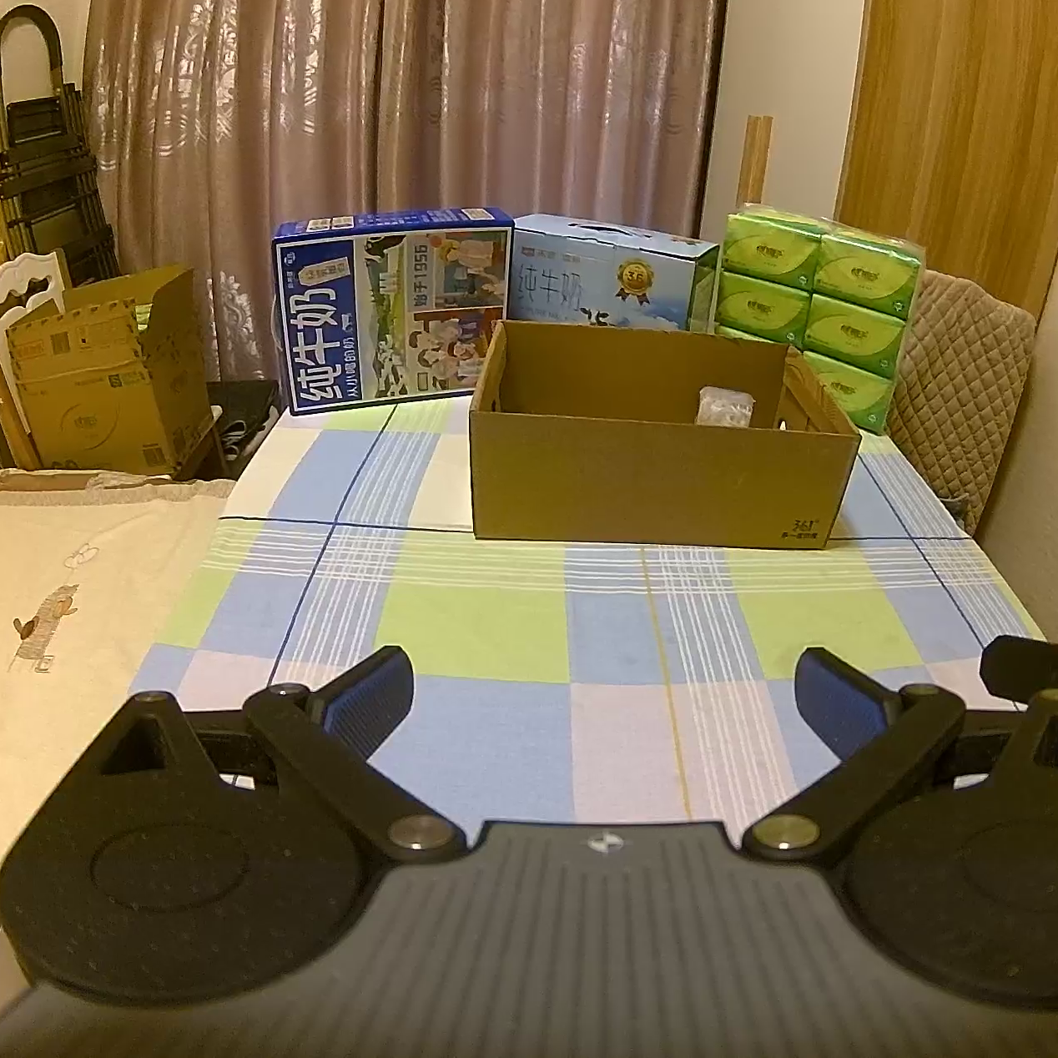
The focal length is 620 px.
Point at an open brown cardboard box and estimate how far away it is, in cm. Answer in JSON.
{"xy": [653, 482], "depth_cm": 52.0}
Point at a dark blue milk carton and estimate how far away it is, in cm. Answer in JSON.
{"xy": [391, 306], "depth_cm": 66.1}
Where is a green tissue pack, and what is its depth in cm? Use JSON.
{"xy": [820, 306], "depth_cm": 74.2}
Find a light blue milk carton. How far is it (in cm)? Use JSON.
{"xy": [611, 277], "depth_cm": 72.2}
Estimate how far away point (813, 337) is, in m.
0.767
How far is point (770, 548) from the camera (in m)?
0.571
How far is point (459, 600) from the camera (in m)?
0.486
